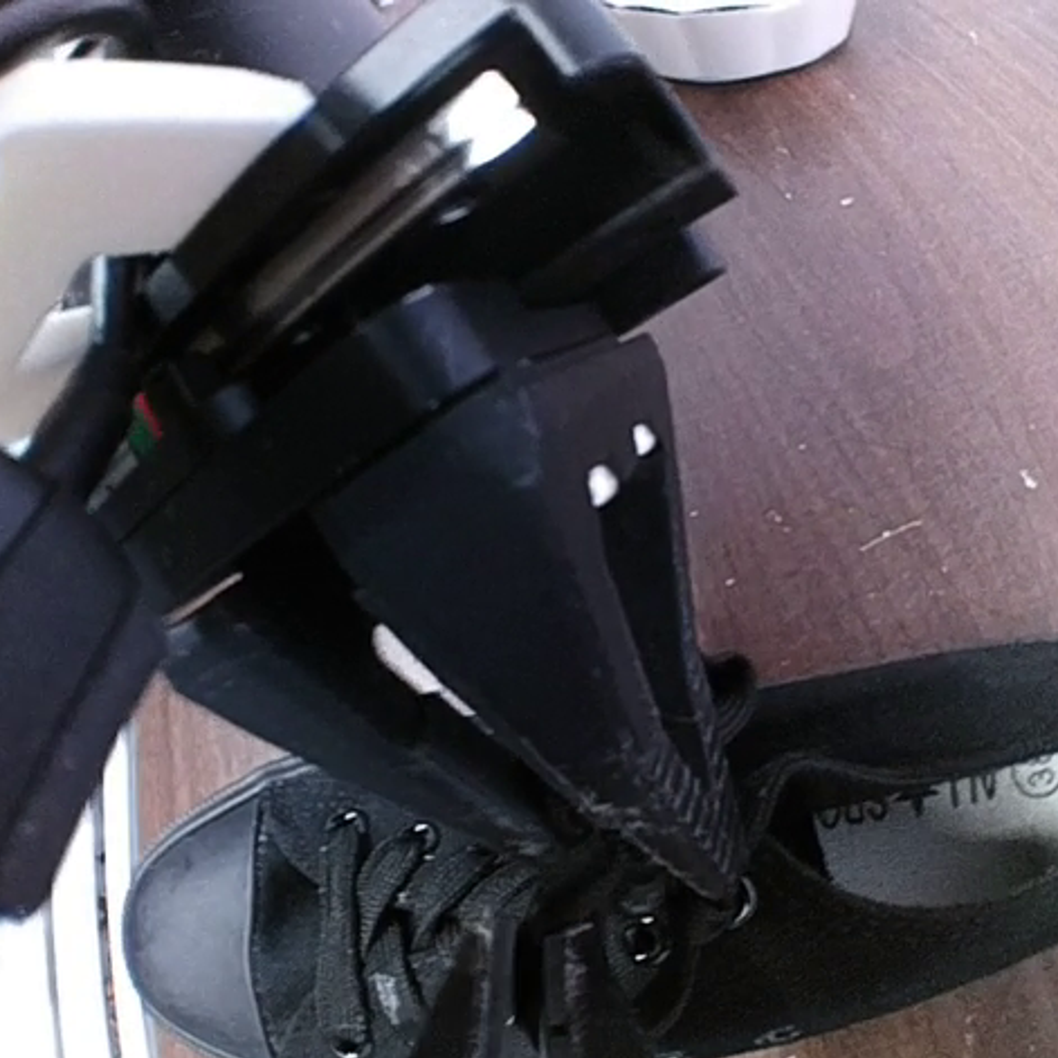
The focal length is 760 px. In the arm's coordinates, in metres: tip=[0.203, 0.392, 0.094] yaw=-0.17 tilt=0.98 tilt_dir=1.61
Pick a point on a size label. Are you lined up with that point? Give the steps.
Size label: at (964, 841)
Where the gripper would land if lowered straight down: (632, 938)
Gap right in the image ≈ 0.074 m
Gap up in the image ≈ 0.011 m
Image right, in the arm's axes = (cos(yaw), sin(yaw)) = (cos(-0.17), sin(-0.17)) = (0.986, -0.169)
Image up, in the arm's axes = (-sin(yaw), cos(yaw)) = (0.169, 0.986)
Move = gap right × image right + gap up × image up = 0.074 × (0.986, -0.169) + 0.011 × (0.169, 0.986) = (0.075, -0.002) m
New position = tip + move = (0.203, 0.392) + (0.075, -0.002) = (0.278, 0.390) m
Length of the move = √(0.075² + (-0.002)²) = 0.075 m
Lined up (within 0.02 m)? 0.075 ≥ 0.02, so no
